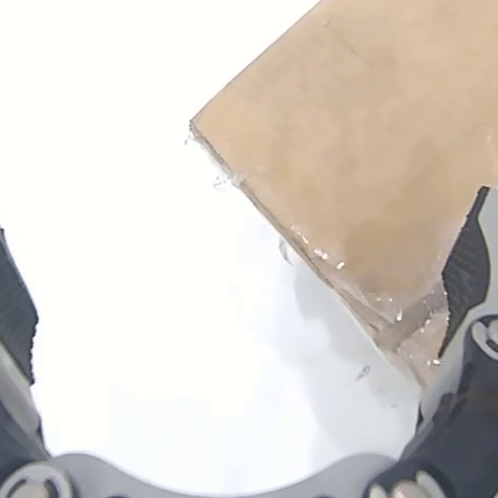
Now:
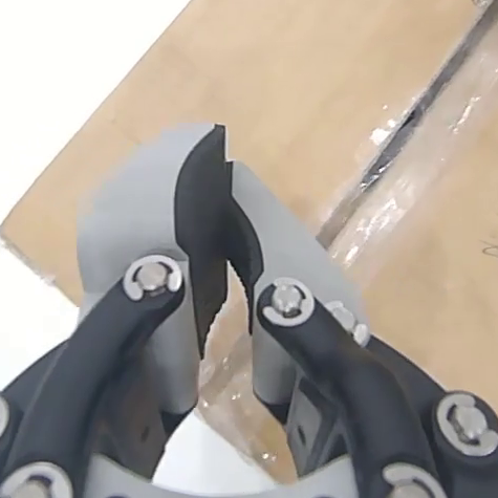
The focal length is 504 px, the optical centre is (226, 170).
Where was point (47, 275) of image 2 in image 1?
[237, 175]
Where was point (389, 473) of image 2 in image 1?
on the gripper
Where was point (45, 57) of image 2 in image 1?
out of view
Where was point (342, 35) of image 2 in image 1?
out of view
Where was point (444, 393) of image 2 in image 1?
on the gripper
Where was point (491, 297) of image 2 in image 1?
out of view
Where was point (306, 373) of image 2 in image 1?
on the gripper
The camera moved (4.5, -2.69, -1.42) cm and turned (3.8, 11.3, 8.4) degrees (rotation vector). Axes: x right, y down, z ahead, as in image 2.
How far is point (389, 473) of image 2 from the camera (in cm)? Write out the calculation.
Match in image 1: it moves with the camera, so can't triangulate
Depth by eye ≈ 6.0 cm
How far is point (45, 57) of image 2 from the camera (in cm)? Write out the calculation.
Match in image 1: out of view, so can't triangulate
Depth by eye ≈ 43.1 cm
